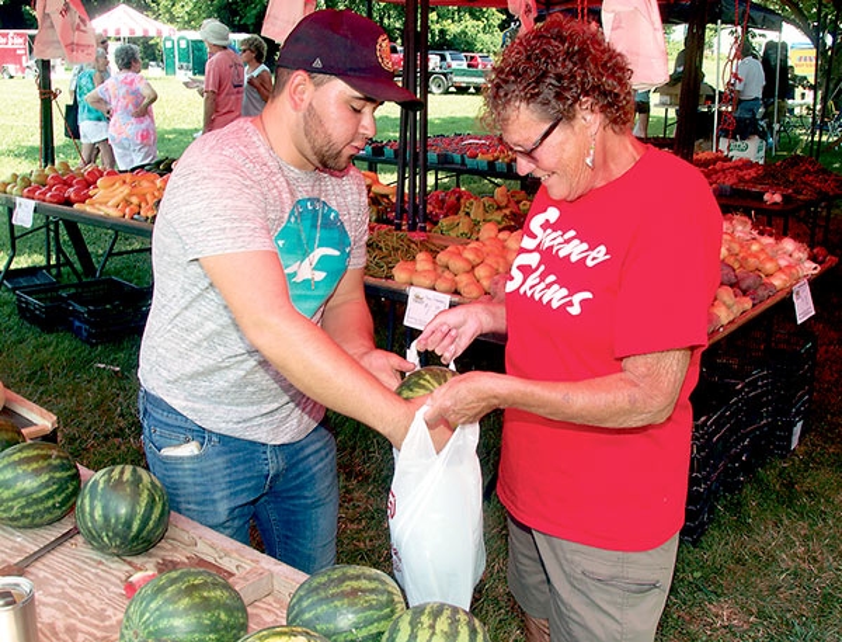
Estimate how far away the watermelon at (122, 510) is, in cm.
188.8
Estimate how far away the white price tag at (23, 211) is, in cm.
684.8
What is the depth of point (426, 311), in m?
4.105
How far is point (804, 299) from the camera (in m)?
4.750
